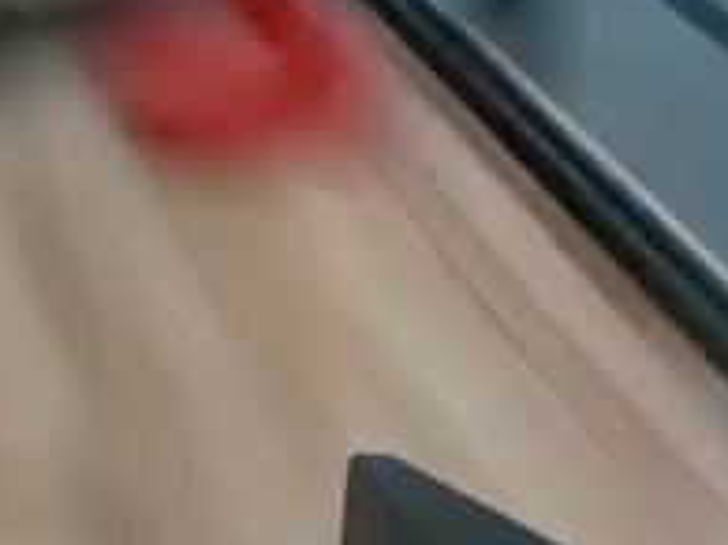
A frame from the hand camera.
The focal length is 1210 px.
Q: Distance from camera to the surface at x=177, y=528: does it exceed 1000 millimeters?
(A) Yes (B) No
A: B
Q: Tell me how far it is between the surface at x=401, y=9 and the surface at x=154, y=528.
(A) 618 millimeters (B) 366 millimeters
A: B
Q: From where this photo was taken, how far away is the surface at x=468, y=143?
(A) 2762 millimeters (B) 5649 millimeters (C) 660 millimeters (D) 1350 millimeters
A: C
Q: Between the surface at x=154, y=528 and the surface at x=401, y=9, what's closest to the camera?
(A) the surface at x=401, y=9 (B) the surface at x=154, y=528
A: B
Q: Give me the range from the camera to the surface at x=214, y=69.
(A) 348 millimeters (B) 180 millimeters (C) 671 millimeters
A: C
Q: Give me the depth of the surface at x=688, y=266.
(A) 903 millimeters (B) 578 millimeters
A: B
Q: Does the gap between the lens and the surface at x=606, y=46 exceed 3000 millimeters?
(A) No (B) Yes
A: A
